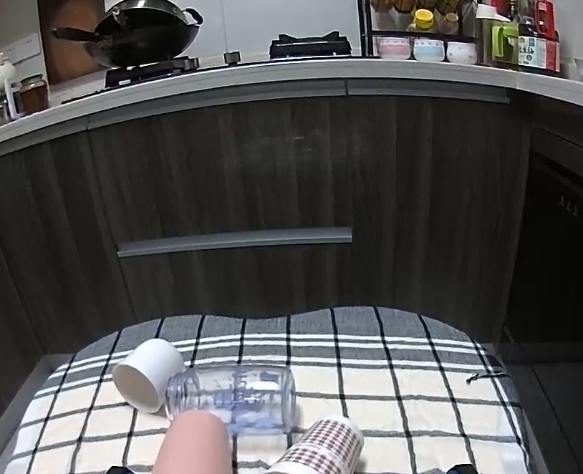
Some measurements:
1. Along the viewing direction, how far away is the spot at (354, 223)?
~1.036 metres
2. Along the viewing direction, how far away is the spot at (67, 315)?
~1.185 metres
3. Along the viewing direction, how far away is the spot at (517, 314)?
~0.977 metres
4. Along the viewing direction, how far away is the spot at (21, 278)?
~1.145 metres
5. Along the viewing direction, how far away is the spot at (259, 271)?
~1.096 metres
